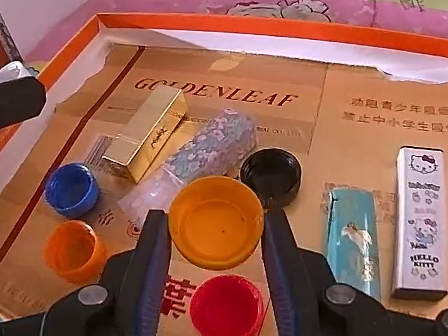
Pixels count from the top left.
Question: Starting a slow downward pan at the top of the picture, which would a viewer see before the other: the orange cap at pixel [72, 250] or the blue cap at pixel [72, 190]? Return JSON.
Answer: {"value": "the blue cap"}

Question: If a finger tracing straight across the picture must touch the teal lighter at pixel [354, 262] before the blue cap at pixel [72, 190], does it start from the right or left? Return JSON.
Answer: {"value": "right"}

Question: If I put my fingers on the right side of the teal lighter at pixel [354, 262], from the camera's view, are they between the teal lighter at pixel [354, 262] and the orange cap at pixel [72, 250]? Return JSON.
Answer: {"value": "no"}

